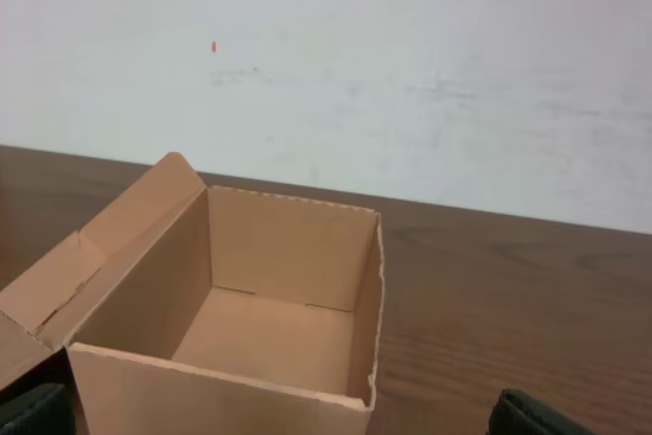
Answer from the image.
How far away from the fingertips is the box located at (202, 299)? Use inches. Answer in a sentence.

Right now, the box is 12.1 in from the gripper tips.

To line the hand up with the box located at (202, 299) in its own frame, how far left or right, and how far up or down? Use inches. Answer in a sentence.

Aligning the claw with the box located at (202, 299) in the gripper's frame takes 2.6 in left and 5.4 in down.

